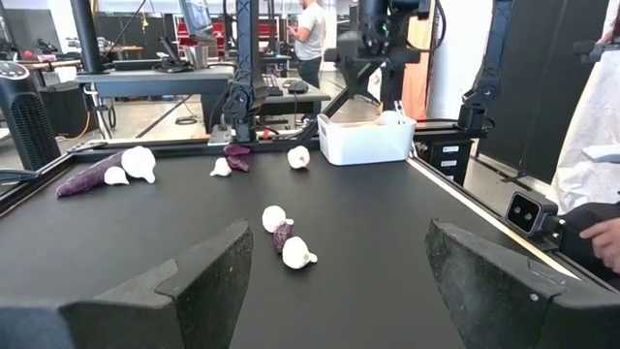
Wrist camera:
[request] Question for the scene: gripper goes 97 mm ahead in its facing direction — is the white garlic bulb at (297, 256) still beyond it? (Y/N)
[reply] Y
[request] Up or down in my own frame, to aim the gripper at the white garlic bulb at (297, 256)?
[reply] down
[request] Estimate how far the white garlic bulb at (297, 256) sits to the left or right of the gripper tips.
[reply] 27 mm to the left
